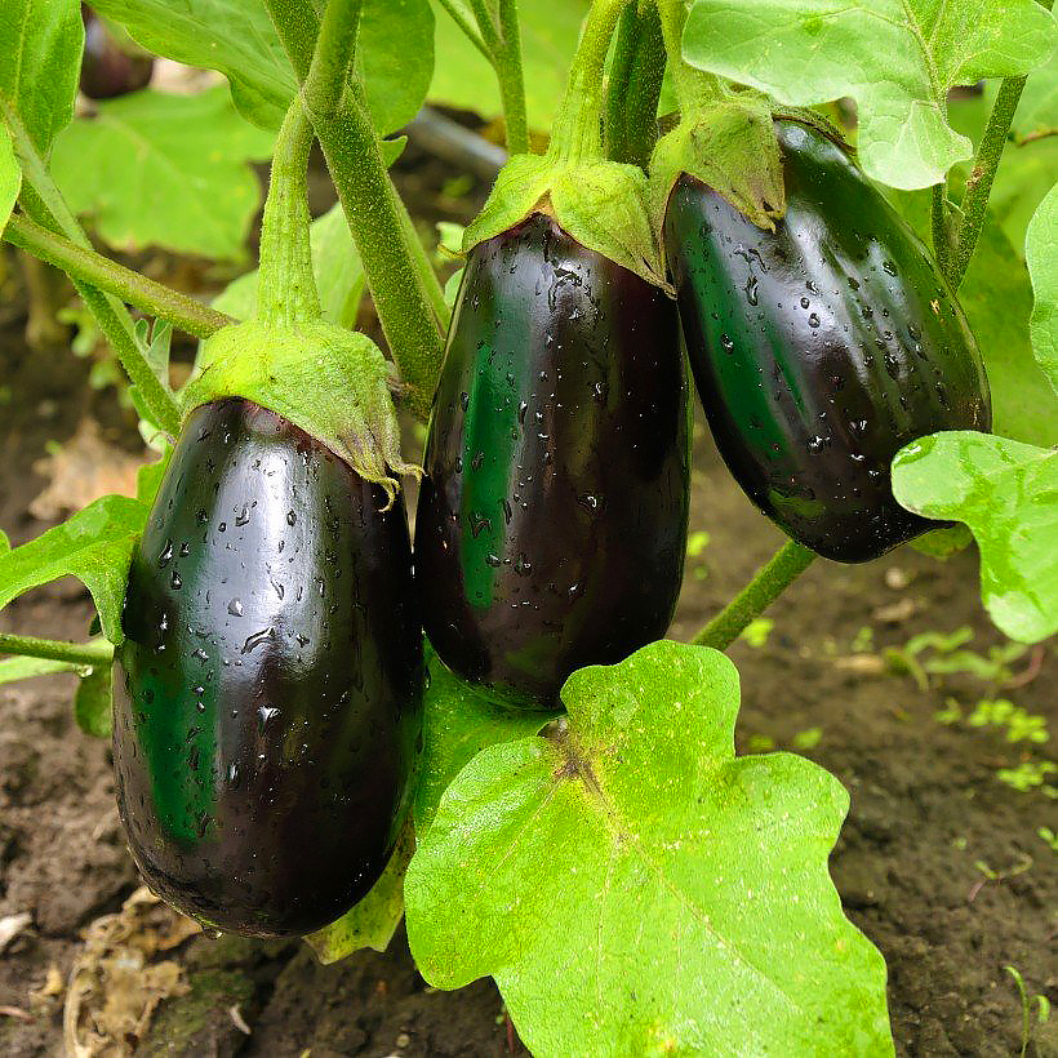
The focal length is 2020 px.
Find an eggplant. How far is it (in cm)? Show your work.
Location: (265, 680)
Endpoints: (265, 409), (265, 936)
Size in the image = 936 - 409 = 527 px
Physical size: about 13.7 cm
Depth = focal length * physical size / size in the image = 2020 * 13.7 / 527 = 52.5 cm
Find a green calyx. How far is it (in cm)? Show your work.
Location: (302, 338)
Endpoints: (290, 106), (391, 501)
Size in the image = sqrt((391 - 290)^2 + (501 - 106)^2) = 408 px
Physical size: about 10.9 cm
Depth = focal length * physical size / size in the image = 2020 * 10.9 / 408 = 54.0 cm
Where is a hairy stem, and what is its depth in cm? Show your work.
Location: (93, 298)
Endpoints: (3, 115), (173, 435)
Size in the image = sqrt((173 - 3)^2 + (435 - 115)^2) = 362 px
Physical size: about 11.2 cm
Depth = focal length * physical size / size in the image = 2020 * 11.2 / 362 = 62.5 cm
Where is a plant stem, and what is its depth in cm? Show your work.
Location: (288, 230)
Endpoints: (283, 325), (296, 96)
Size in the image = sqrt((296 - 283)^2 + (325 - 96)^2) = 229 px
Physical size: about 6.2 cm
Depth = focal length * physical size / size in the image = 2020 * 6.2 / 229 = 54.7 cm
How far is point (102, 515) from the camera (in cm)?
56.5
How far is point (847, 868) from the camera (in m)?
0.687
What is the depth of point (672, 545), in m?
0.543
